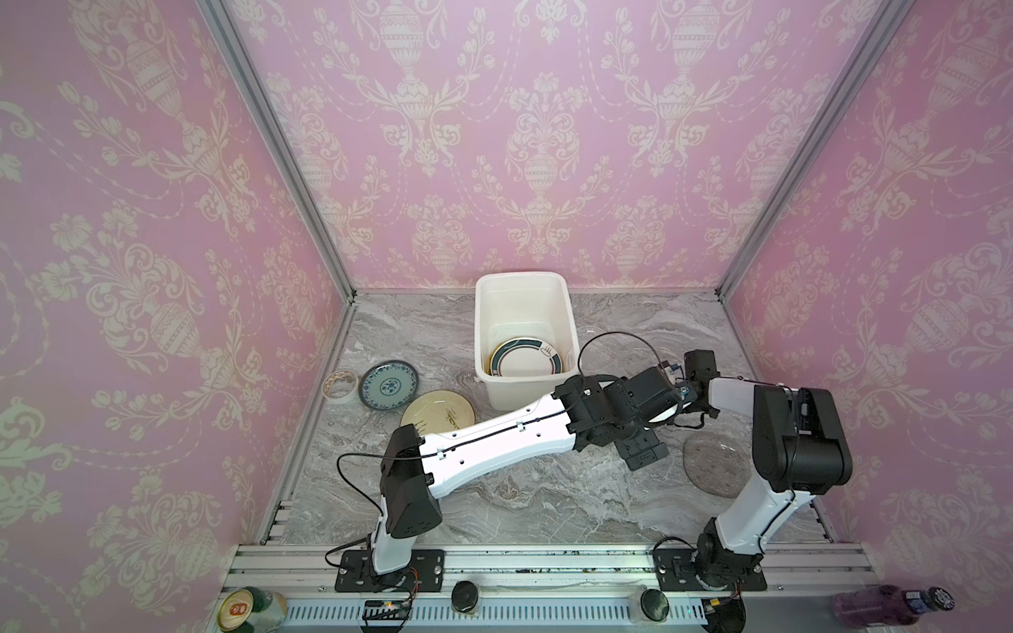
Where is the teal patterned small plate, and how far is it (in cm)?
(390, 384), 101.8 cm
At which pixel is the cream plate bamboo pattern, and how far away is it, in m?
(438, 411), 0.962 m
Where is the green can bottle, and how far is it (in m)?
(250, 608), 0.625 m
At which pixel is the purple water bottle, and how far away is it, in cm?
(854, 607), 67.9 cm
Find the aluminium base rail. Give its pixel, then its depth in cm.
(493, 586), 73.9 cm
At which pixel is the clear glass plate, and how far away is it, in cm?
(717, 463), 89.0 cm
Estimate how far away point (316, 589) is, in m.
0.74
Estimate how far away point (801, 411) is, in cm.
55.4
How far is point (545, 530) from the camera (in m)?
0.80
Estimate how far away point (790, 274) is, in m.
0.99
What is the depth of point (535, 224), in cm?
108.2
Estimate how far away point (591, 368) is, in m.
1.06
